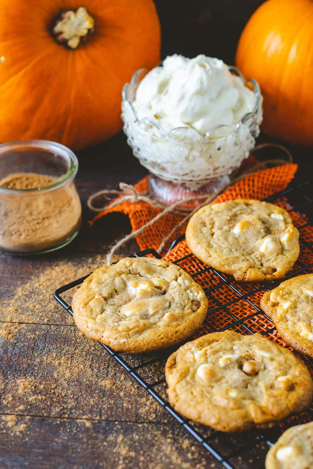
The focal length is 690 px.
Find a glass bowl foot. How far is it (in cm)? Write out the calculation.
Pixel: (183, 190)
Opposite edges: (149, 193), (229, 182)
Size in pixels = √((229 - 149)² + (193 - 182)²) = 81 px
Physical size ≈ 6.7 cm
Distance = focal length × physical size / size in pixels = 690 × 6.7 / 81 = 57.1 cm
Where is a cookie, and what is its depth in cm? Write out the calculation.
Pixel: (139, 305)
Opposite edges: (72, 307), (207, 303)
Size in pixels = √((207 - 72)² + (307 - 303)²) = 135 px
Physical size ≈ 8.5 cm
Distance = focal length × physical size / size in pixels = 690 × 8.5 / 135 = 43.4 cm
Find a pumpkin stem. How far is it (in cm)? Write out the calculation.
Pixel: (72, 27)
Opposite edges: (55, 40), (88, 14)
Size in pixels = √((88 - 55)² + (40 - 14)²) = 42 px
Physical size ≈ 3.4 cm
Distance = focal length × physical size / size in pixels = 690 × 3.4 / 42 = 55.9 cm
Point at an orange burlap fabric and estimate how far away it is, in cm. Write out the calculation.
Pixel: (170, 221)
Opposite edges: (93, 221), (294, 173)
Size in pixels = √((294 - 93)² + (221 - 173)²) = 207 px
Physical size ≈ 16.2 cm
Distance = focal length × physical size / size in pixels = 690 × 16.2 / 207 = 54.0 cm
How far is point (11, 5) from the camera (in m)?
0.531
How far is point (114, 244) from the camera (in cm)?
53.0
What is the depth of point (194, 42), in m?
0.661
